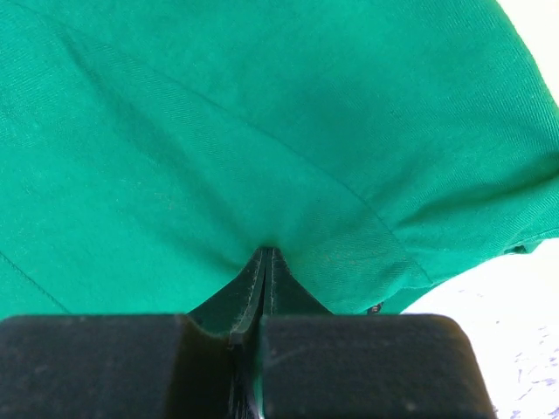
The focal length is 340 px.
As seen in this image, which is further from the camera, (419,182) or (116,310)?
(116,310)

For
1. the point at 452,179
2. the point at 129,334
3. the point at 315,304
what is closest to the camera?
the point at 129,334

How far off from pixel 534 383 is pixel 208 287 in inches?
9.15

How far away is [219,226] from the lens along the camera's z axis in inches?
5.73

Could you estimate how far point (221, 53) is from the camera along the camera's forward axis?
114 millimetres

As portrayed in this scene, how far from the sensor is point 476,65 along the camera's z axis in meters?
0.115

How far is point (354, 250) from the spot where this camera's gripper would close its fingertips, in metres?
0.038

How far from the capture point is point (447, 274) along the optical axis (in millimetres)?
154

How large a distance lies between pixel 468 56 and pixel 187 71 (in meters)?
0.095

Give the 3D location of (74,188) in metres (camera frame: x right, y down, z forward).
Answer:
(-0.082, -0.009, 0.135)

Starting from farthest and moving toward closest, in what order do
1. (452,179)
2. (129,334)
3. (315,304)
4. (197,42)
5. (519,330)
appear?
(519,330), (452,179), (197,42), (315,304), (129,334)

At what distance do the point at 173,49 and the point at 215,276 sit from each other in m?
0.095

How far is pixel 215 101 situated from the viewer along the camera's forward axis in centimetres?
12.3

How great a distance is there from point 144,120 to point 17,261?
0.297 feet

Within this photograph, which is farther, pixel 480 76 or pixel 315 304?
pixel 480 76

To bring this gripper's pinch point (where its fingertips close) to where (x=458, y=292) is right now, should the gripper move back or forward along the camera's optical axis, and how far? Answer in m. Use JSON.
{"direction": "forward", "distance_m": 0.029}

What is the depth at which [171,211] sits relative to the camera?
0.464ft

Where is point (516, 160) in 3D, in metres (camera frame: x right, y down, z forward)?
(0.089, -0.020, 0.129)

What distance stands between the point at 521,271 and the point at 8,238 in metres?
0.241

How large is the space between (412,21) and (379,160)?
4.8 centimetres

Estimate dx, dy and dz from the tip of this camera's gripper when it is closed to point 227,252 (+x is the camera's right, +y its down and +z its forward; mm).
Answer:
(-18, -1, 3)

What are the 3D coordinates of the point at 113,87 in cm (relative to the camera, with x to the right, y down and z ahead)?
(-5.9, -4.3, 11.8)

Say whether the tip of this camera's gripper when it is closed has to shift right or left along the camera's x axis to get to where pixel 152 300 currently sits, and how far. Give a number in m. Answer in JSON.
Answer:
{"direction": "left", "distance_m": 0.057}

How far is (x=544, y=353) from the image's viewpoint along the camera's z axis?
0.695 feet

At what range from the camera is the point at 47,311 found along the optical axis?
165 millimetres

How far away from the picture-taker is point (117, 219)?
0.142 m

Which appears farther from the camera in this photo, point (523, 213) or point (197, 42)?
point (523, 213)
